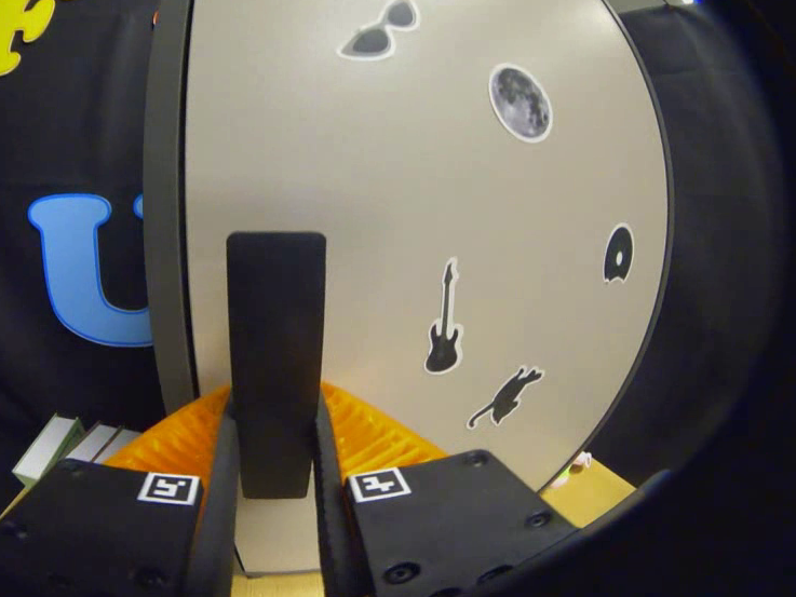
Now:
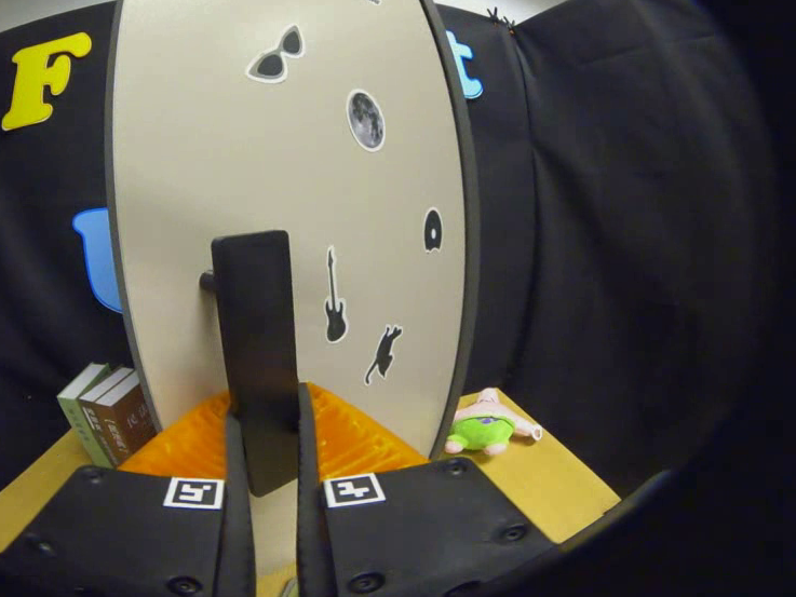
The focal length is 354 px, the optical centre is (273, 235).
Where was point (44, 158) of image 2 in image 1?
[8, 129]
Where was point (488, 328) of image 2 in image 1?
hidden
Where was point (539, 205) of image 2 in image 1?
hidden
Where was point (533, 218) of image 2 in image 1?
hidden
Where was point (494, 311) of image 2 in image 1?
hidden
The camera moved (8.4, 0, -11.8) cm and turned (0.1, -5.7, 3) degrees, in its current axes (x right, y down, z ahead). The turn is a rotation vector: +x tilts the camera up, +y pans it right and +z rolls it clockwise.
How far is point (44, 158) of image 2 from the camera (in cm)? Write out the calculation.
In image 1: (8, 129)
Lens distortion: too large to triangulate
Depth ≈ 69.2 cm
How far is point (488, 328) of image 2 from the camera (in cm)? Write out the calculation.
In image 1: hidden, so can't triangulate
Depth ≈ 76.2 cm
